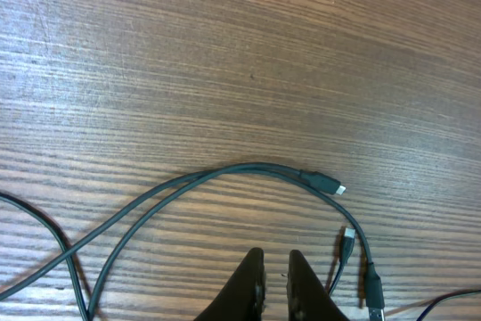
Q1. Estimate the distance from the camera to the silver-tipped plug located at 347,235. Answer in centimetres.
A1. 23.2cm

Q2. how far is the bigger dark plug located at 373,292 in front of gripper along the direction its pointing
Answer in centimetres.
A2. 9.4cm

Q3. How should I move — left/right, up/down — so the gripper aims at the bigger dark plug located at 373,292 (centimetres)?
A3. Right 7.8cm, then down 12.8cm

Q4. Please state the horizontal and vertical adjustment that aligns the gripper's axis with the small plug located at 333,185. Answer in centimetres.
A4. Right 4.1cm, then down 4.1cm

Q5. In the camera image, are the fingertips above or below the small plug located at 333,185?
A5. Below

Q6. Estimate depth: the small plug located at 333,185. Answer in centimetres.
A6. 21.9cm

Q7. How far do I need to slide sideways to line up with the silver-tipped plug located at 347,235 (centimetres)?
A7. Right 5.6cm

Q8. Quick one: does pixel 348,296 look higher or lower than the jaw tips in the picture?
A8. Lower

